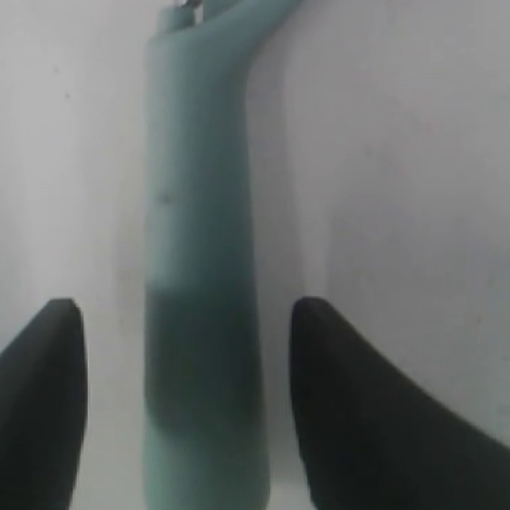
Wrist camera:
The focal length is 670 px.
Calculate the tool-frame translation, excluding approach, that aligns the gripper with the peeler. In inches, please. Positive means right and up. Answer: [+0.1, -0.7]
